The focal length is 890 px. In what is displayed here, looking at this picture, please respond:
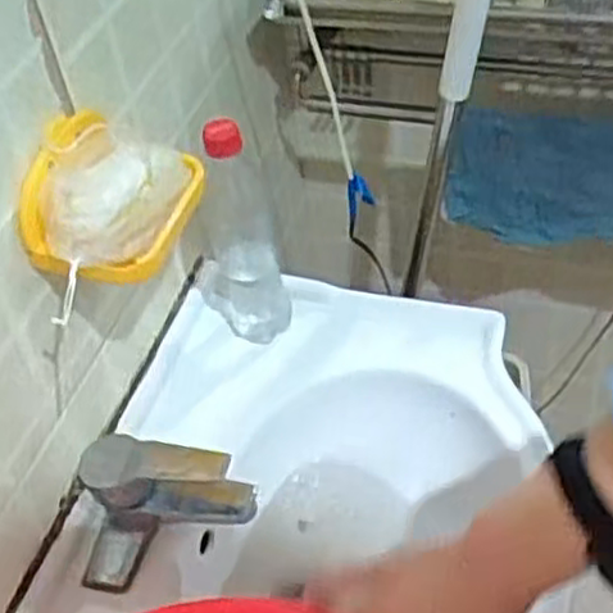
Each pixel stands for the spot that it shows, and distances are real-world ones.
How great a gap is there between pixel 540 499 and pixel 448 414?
1.123ft

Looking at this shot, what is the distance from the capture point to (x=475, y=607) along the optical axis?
48.7 centimetres

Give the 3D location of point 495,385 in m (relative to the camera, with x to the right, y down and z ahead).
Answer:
(0.173, 0.072, 0.800)

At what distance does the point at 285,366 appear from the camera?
0.87 m

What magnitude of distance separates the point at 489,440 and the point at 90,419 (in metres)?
0.35

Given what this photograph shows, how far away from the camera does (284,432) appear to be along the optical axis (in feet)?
2.79

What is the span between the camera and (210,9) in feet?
2.86

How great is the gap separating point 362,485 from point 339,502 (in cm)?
2.7

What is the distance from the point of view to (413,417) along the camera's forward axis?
32.55 inches

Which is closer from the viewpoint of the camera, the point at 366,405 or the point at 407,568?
the point at 407,568

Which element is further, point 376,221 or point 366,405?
point 376,221

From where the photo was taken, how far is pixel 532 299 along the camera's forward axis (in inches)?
47.23

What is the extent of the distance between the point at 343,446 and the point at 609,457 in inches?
16.58

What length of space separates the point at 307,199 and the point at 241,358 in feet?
1.34

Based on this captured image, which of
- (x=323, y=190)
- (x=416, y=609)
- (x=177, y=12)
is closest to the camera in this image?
(x=416, y=609)

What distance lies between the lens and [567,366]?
4.184 feet

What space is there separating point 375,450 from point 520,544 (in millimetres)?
362

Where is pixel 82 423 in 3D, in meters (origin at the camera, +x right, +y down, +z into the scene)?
(-0.185, 0.097, 0.740)

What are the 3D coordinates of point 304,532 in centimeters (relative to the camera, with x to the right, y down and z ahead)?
(-0.2, 21.3, 82.8)

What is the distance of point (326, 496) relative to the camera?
0.83 metres

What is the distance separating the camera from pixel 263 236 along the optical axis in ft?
2.63

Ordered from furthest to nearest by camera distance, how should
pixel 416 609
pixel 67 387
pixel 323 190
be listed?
pixel 323 190
pixel 67 387
pixel 416 609

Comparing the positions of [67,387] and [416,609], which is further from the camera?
[67,387]
